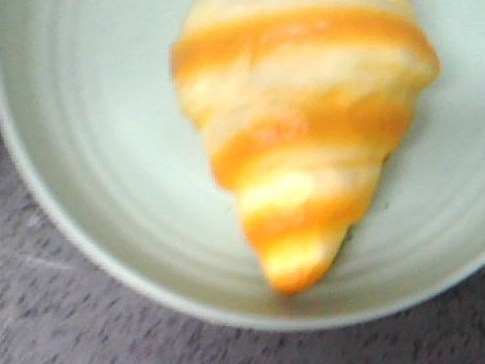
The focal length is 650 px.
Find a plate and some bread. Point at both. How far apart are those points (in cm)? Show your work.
Plate: pixel (103, 145), depth ≈ 22.6 cm
Bread: pixel (305, 61), depth ≈ 18.6 cm
Gap in the image plane ≈ 7.1 cm
Depth gap = 22.6 − 18.6 = 4.0 cm
Distance = √(gap in the image plane² + depth gap²) = √(7.1² + 4.0²) = 8.1 cm
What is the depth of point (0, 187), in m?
0.23
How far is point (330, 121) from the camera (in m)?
0.19
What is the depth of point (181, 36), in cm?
20.5
